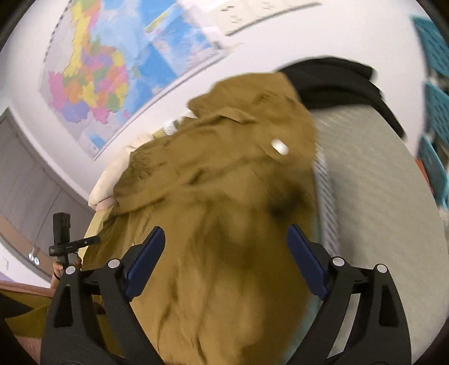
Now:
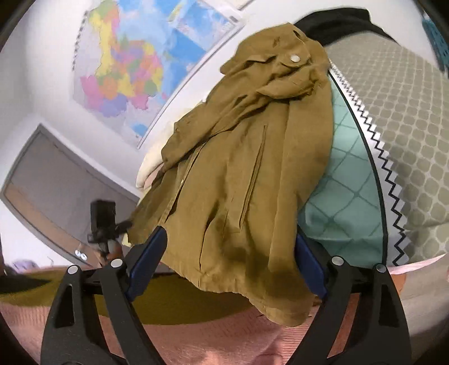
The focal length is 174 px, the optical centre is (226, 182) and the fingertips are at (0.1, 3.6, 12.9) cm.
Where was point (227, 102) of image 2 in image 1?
[189, 163]
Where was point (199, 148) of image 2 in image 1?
[151, 209]
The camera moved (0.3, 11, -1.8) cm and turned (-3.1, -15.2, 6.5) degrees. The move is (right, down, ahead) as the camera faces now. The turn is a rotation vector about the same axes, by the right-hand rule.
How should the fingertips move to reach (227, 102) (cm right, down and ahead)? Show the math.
In image 1: (189, 163)
Lens distortion: too large to triangulate
Depth ≈ 28.6 cm
Right of the camera ≈ 0.3 cm
Down from the camera ≈ -14.3 cm
Offset = (right, down, depth) − fingertips = (0.3, -14.3, 28.6) − (0.1, 3.6, 12.9) = (0.2, -17.9, 15.7) cm
Between the fingers? no
